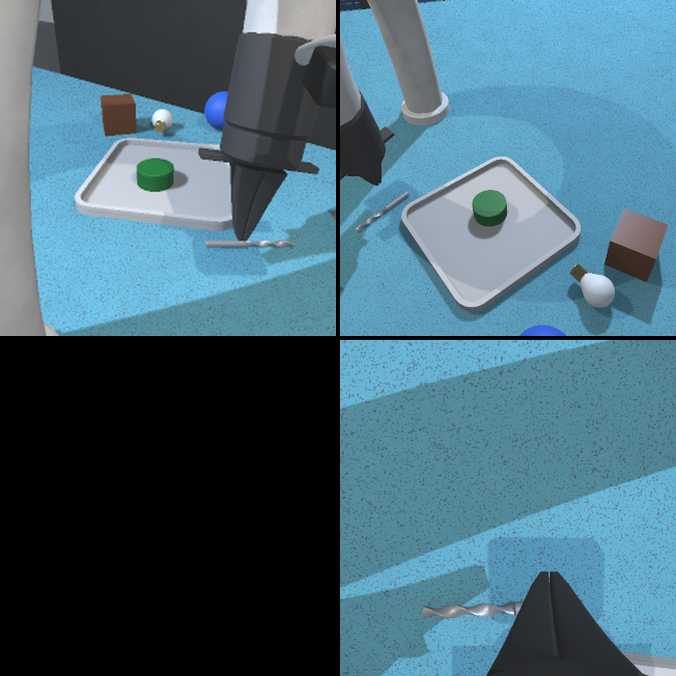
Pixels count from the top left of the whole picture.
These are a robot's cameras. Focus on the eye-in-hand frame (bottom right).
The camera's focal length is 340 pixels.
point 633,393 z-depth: 0.19 m.
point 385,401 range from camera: 0.17 m.
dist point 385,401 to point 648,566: 0.17 m.
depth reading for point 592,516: 0.20 m.
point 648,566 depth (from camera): 0.20 m.
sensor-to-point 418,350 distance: 0.17 m.
